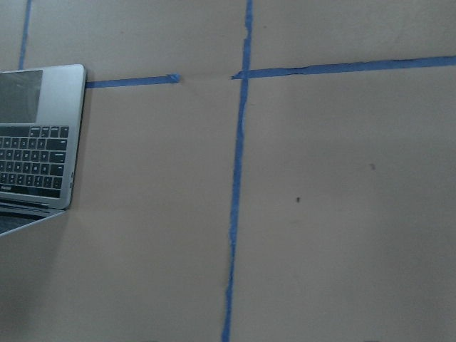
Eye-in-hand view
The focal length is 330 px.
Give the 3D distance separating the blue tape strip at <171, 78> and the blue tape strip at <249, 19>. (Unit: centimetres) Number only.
12.3
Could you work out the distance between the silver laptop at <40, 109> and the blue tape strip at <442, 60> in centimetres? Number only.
52.9
